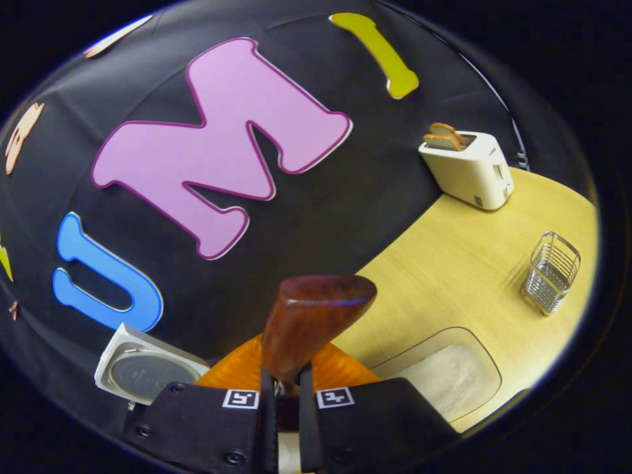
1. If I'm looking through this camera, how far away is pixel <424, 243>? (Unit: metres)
0.476 m
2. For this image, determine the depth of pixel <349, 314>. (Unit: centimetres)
6.5 cm
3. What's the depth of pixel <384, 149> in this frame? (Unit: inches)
15.2 in
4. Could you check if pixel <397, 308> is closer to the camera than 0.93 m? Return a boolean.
true
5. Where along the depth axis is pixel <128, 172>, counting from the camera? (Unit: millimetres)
200 mm
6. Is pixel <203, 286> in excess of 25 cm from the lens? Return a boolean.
true
